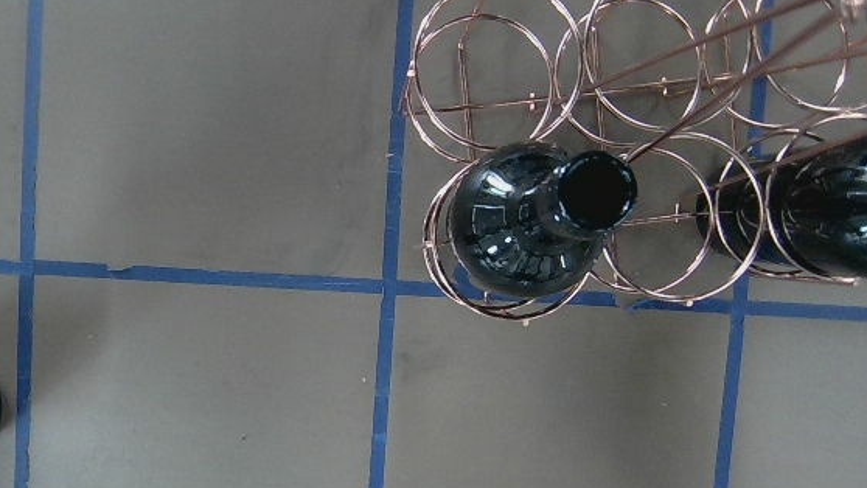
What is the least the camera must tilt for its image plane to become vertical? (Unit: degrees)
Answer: 86
